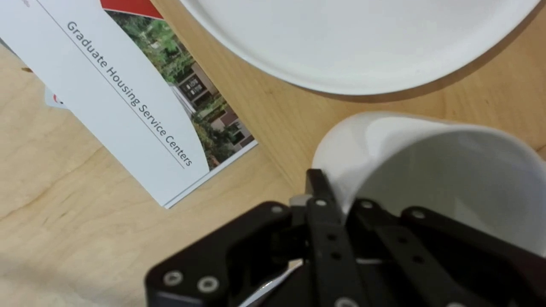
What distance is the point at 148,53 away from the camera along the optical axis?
0.709ft

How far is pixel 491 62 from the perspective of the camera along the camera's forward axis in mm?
221

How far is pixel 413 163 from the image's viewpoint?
8.02 inches

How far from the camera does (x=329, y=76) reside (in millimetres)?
203

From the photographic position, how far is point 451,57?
0.20 metres

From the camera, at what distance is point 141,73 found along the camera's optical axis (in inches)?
8.63

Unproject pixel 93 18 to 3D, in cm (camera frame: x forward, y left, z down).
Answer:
(20.5, 11.8, -9.0)

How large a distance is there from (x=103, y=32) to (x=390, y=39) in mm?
188

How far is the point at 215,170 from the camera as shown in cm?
24.7

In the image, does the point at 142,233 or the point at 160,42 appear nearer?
the point at 160,42

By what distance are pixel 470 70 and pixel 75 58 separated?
0.27m

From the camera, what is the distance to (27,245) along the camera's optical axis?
0.804 feet

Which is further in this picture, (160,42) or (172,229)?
(172,229)

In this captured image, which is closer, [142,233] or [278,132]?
[278,132]

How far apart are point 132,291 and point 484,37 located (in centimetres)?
23.5

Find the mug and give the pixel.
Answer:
[354,140]

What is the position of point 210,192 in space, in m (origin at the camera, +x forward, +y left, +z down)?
(0.251, 0.050, 0.030)

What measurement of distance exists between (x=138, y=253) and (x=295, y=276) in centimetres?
21.2
